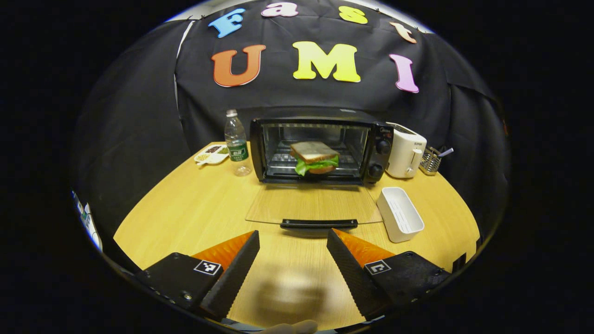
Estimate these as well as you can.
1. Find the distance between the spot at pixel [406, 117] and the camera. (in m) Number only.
0.605
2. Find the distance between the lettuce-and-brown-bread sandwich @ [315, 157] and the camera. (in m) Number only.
0.333
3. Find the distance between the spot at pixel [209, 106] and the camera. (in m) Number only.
0.629
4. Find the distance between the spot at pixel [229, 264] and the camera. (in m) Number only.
0.076
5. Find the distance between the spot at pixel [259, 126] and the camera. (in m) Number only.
0.296
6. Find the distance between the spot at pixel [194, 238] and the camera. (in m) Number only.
0.220
